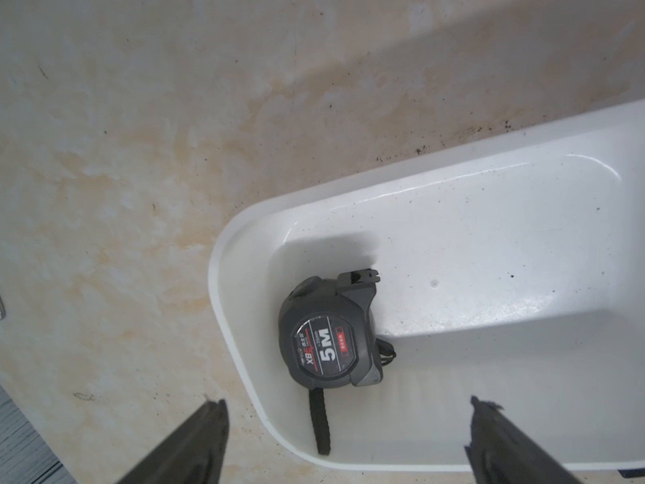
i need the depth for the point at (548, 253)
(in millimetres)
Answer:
That's 159 mm.
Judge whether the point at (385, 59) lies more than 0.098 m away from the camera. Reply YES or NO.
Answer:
YES
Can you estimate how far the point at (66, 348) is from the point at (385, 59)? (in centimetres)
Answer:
Roughly 39 cm in a straight line.
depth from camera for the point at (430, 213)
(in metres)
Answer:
0.17 m, roughly.
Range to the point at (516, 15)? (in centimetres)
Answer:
The camera is 13 cm from the point at (516, 15).
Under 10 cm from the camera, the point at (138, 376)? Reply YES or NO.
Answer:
NO
